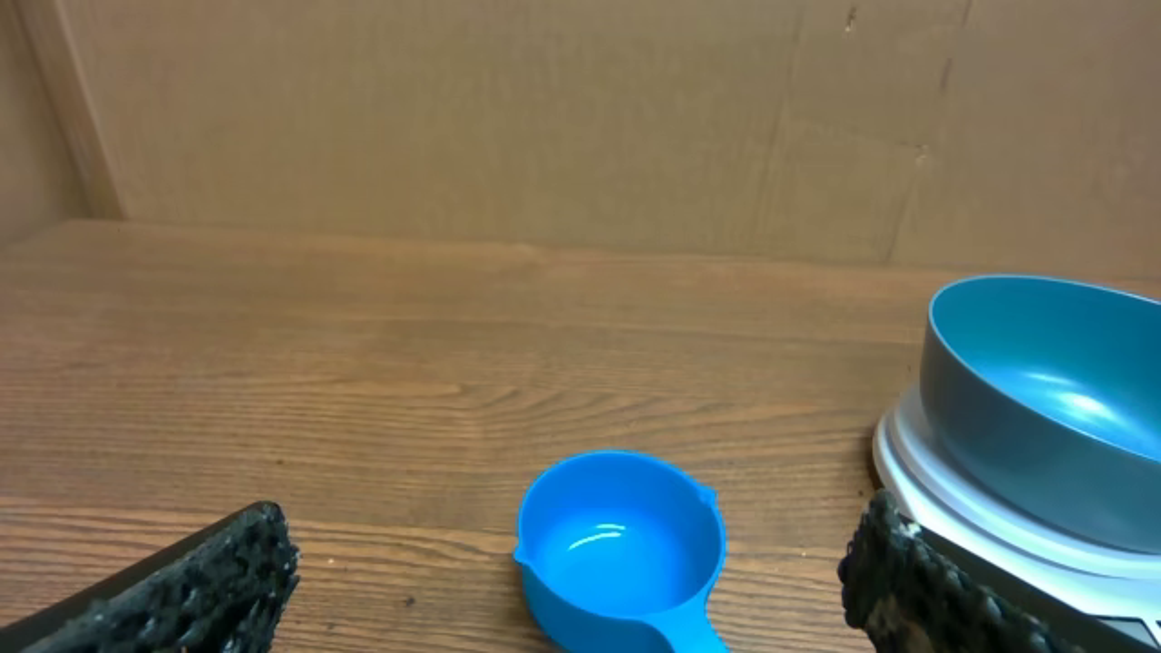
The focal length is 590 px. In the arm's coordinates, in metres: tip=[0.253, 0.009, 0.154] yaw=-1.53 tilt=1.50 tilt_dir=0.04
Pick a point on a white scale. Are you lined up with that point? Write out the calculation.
White scale: pixel (1102, 579)
Spot straight below the gripper: below the image
Error right in the image ≈ 0.244 m
Error up in the image ≈ 0.106 m
Image right, in the arm's axes = (cos(yaw), sin(yaw)) = (cos(-1.53), sin(-1.53)) = (0.041, -0.999)
Image up, in the arm's axes = (-sin(yaw), cos(yaw)) = (0.999, 0.041)
Move = error right × image right + error up × image up = 0.244 × (0.041, -0.999) + 0.106 × (0.999, 0.041) = (0.116, -0.239) m
Target = tip + move = (0.253, 0.009) + (0.116, -0.239) = (0.369, -0.230) m
Length of the move = √(0.116² + (-0.239)²) = 0.266 m
Lined up (within 0.02 m)? 0.266 ≥ 0.02, so no
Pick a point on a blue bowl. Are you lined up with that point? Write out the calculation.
Blue bowl: pixel (1042, 347)
Spot straight below the gripper: below the image
Error right in the image ≈ 0.284 m
Error up in the image ≈ 0.234 m
Image right, in the arm's axes = (cos(yaw), sin(yaw)) = (cos(-1.53), sin(-1.53)) = (0.041, -0.999)
Image up, in the arm's axes = (-sin(yaw), cos(yaw)) = (0.999, 0.041)
Move = error right × image right + error up × image up = 0.284 × (0.041, -0.999) + 0.234 × (0.999, 0.041) = (0.245, -0.274) m
Target = tip + move = (0.253, 0.009) + (0.245, -0.274) = (0.498, -0.265) m
Length of the move = √(0.245² + (-0.274)²) = 0.368 m
Lined up (within 0.02 m)? 0.368 ≥ 0.02, so no
